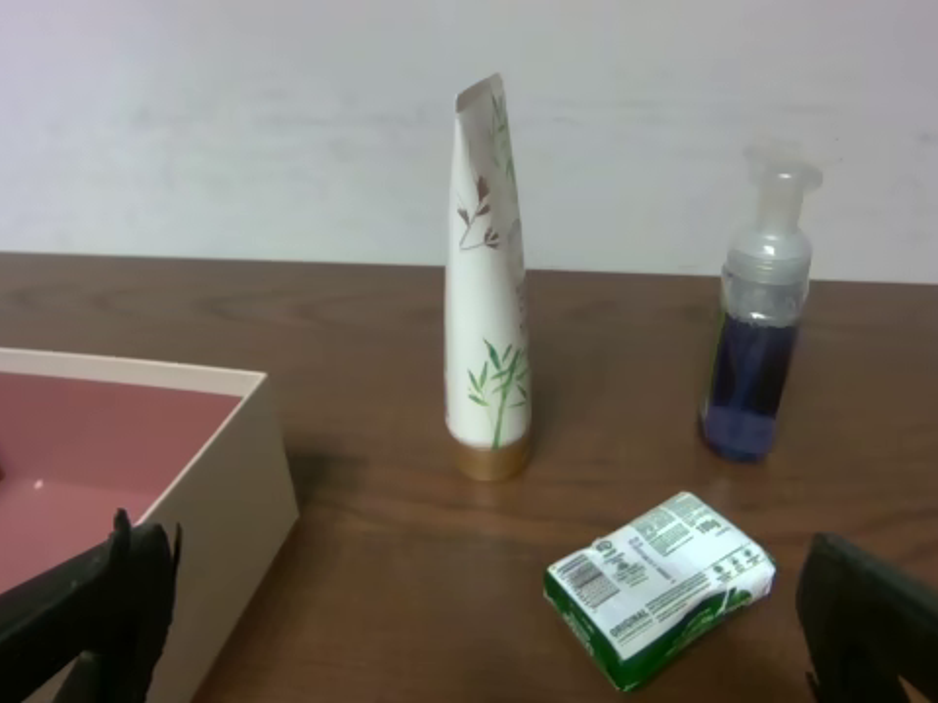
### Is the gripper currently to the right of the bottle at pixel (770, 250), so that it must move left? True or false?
False

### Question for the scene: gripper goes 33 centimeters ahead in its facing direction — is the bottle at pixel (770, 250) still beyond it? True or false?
False

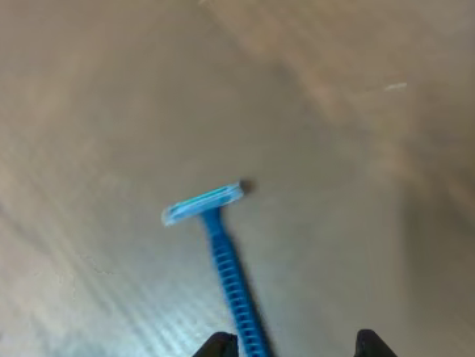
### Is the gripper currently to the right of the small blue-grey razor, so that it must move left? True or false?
True

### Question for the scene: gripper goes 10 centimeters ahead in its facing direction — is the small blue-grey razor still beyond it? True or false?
True

